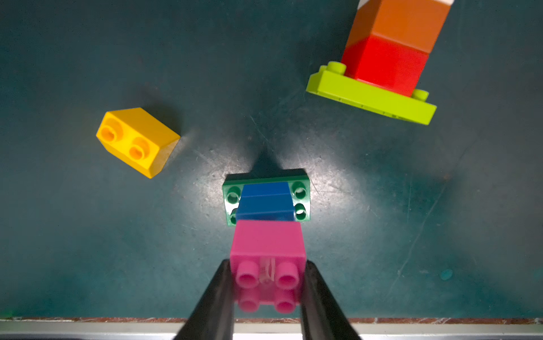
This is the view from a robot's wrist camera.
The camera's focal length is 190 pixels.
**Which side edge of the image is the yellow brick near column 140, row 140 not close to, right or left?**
Right.

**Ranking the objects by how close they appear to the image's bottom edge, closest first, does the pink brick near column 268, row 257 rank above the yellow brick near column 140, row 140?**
Yes.

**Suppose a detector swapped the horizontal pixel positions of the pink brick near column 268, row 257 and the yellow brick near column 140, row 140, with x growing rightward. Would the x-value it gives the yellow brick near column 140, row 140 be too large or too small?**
Too large.

